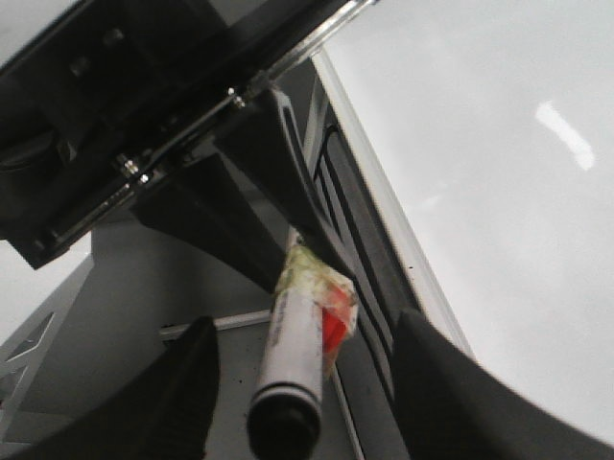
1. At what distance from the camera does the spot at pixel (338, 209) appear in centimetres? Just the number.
59.8
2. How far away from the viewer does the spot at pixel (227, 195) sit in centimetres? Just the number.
17.0
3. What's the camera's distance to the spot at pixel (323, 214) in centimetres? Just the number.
16.7
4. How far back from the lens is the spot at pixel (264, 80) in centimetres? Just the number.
14.7
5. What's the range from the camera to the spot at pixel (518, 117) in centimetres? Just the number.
33.1
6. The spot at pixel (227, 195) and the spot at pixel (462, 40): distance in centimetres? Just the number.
29.5
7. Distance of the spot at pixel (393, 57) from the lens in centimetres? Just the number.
43.5
